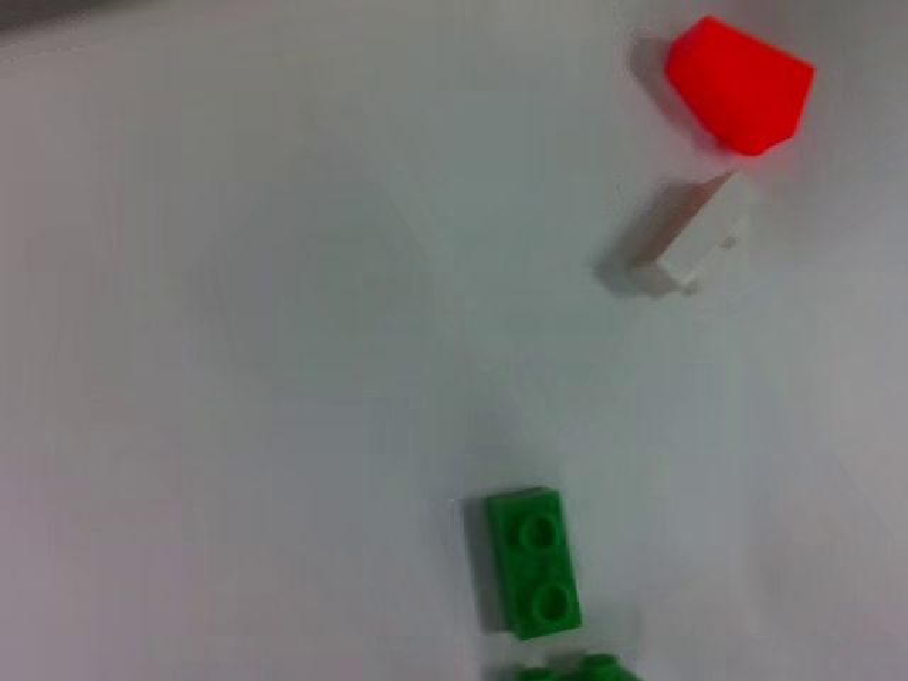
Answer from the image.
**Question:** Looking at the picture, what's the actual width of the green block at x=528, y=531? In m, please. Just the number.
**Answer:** 0.017

